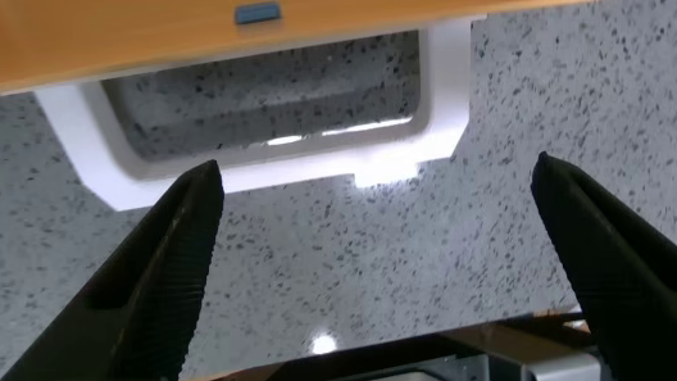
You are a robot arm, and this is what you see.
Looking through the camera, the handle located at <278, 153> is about 0.16 meters away.
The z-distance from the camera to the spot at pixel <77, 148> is 0.15 meters.
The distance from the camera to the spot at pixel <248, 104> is 0.18 meters.
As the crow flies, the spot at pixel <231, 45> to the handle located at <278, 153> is 0.06 meters.
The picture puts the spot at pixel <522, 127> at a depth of 0.19 meters.
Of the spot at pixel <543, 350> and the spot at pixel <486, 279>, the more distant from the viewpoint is the spot at pixel <543, 350>.
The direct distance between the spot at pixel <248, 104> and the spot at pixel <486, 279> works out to 0.16 meters.
